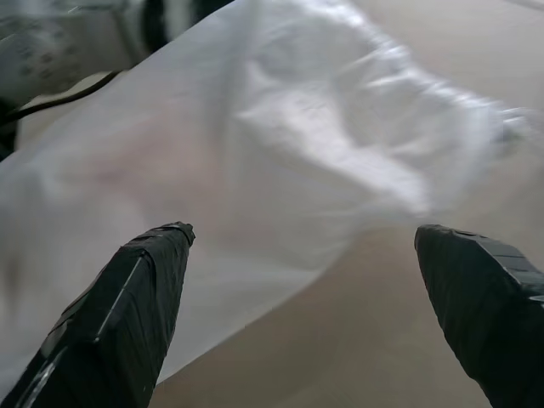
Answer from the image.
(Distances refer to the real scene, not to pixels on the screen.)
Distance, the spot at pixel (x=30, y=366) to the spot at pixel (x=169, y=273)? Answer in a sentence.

It's about 3.2 centimeters.

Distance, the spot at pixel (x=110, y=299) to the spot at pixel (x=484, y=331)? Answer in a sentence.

It's about 7.3 centimeters.

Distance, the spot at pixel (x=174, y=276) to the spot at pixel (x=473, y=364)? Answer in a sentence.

It's about 7.1 centimeters.

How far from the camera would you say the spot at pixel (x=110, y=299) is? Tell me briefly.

6.0 centimeters or so.

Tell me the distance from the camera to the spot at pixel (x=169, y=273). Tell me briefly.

Close to 8.2 centimeters.

